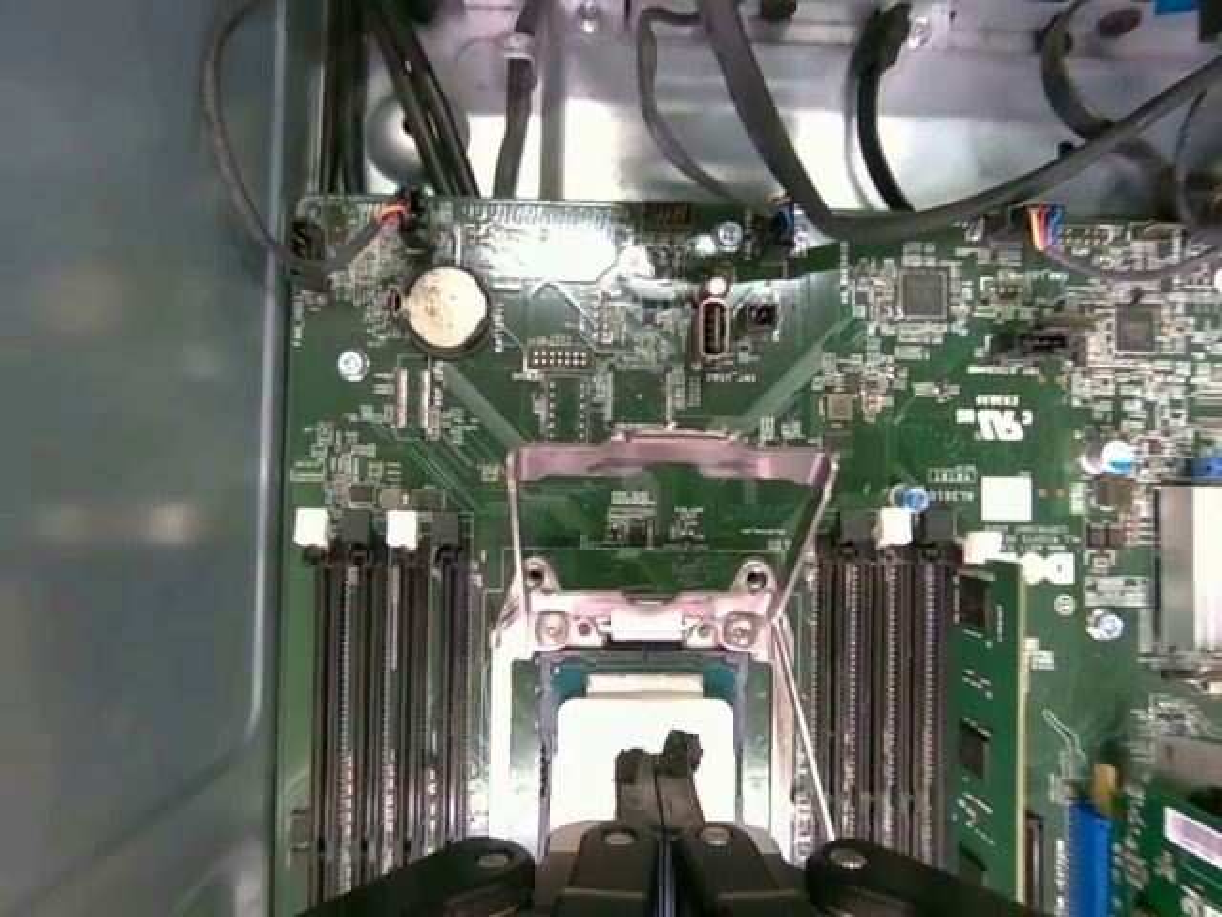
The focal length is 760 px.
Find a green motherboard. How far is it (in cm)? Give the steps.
Pixel: (860, 516)
Opposite edges: (285, 557), (1203, 557)
Size in the image = 1203 - 285 = 918 px
True size: about 23.1 cm
Depth = focal length * true size / size in the image = 760 * 23.1 / 918 = 19.1 cm
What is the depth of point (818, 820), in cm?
19.1
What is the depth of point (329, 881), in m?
0.185
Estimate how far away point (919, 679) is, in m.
0.191
